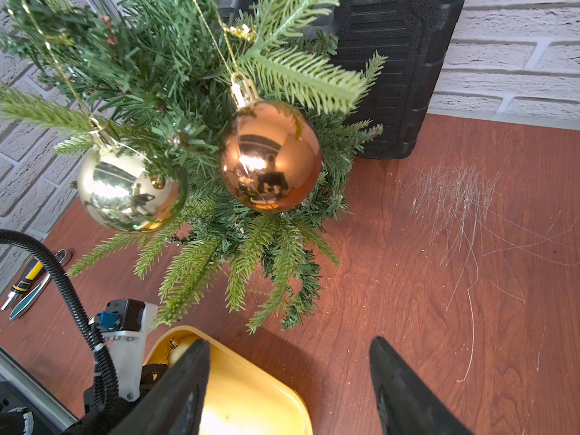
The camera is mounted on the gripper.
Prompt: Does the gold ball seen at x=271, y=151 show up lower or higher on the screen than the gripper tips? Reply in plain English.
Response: In the photo, the gold ball seen at x=271, y=151 appears higher than the gripper tips.

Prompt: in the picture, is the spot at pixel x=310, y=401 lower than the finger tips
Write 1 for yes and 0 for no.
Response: 1.

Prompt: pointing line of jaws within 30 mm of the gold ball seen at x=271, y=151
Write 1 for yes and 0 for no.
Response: 0

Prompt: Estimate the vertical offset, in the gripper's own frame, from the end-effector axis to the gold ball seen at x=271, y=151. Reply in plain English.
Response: Shift 64 mm up.

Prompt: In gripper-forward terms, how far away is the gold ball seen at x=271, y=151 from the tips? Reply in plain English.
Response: Around 39 mm forward.

